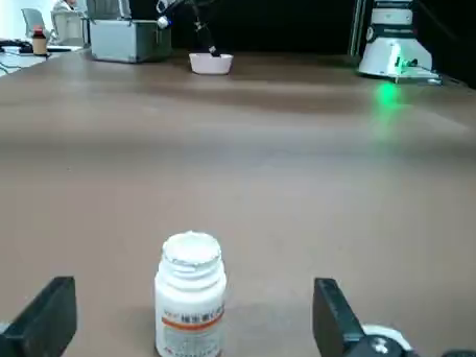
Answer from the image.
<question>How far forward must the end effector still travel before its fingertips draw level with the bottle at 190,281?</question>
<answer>Still 2.0 cm.</answer>
